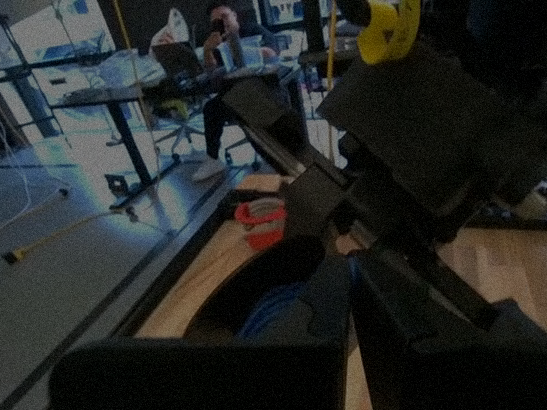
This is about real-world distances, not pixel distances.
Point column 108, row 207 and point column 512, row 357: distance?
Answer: 3.19 m
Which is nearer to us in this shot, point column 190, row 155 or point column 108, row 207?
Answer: Point column 108, row 207
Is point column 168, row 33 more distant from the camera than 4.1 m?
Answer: No
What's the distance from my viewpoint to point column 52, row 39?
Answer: 3.95 m
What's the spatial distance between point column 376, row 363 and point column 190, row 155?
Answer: 3.59 m
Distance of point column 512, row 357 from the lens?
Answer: 0.03 m
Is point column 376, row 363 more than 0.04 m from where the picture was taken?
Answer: Yes
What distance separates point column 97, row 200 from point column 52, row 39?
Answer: 2.00 m
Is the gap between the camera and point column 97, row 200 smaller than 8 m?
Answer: Yes
